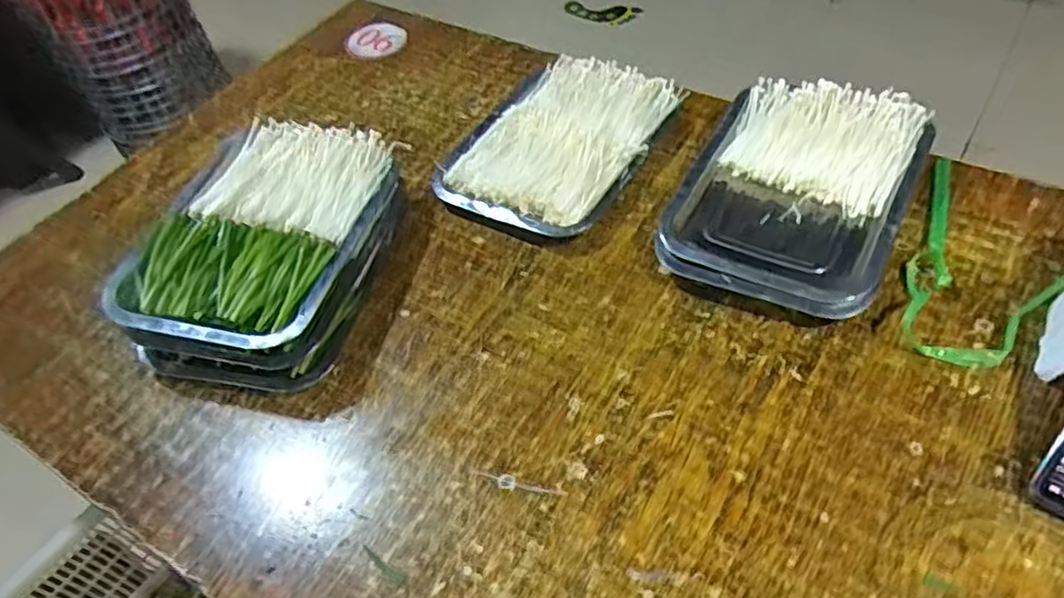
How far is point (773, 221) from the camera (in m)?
0.594
